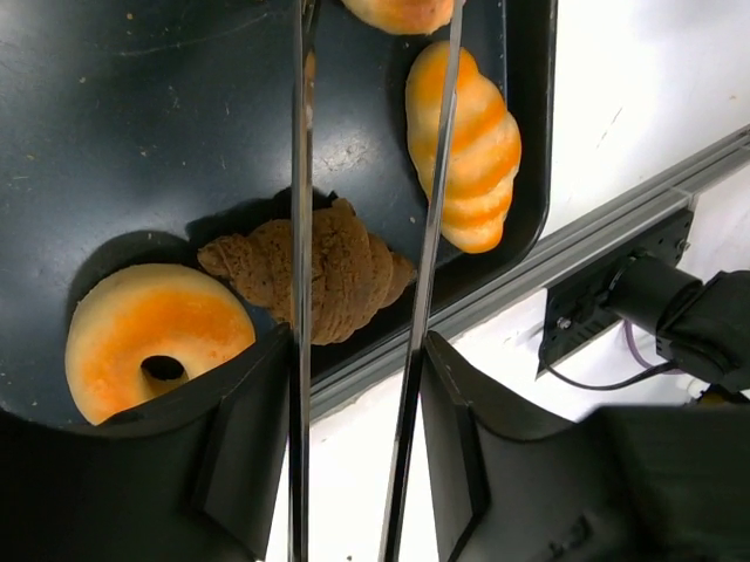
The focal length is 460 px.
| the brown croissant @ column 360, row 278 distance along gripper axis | 0.06 metres |
